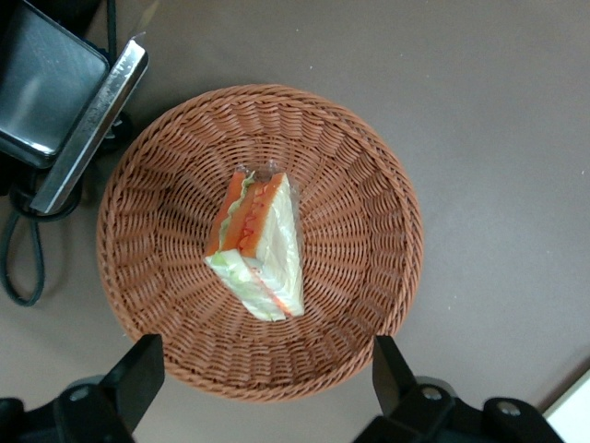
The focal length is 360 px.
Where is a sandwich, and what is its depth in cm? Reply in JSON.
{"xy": [259, 248], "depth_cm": 23.9}
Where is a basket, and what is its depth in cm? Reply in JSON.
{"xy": [349, 185], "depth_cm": 35.0}
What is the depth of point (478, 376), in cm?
40.8
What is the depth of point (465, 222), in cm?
37.4
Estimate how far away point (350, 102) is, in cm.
35.0
